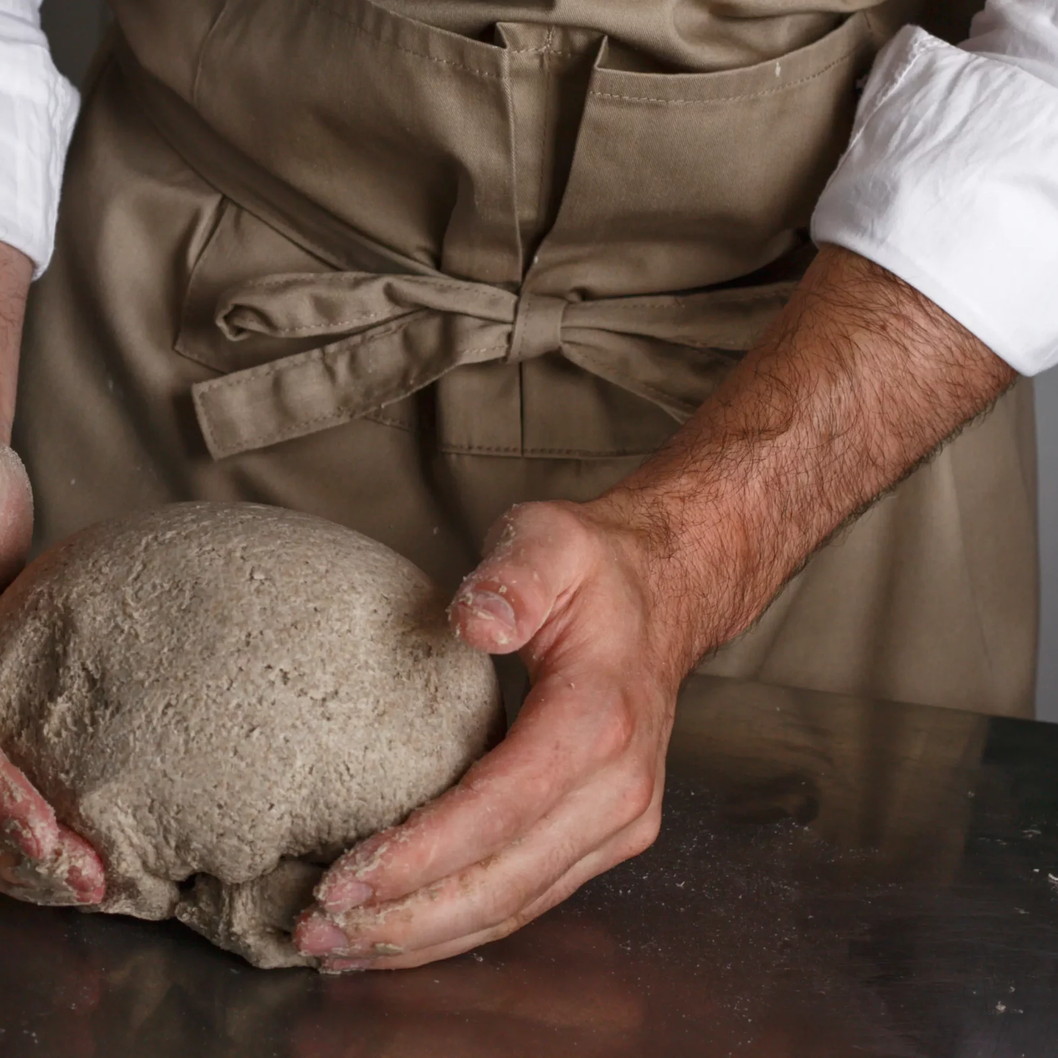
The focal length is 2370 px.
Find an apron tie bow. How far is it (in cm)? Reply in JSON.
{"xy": [448, 339], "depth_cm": 100.8}
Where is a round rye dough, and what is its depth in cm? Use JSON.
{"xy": [231, 707], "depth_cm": 78.2}
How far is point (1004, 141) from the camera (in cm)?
91.2
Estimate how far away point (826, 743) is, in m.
0.944
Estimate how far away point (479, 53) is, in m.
0.938
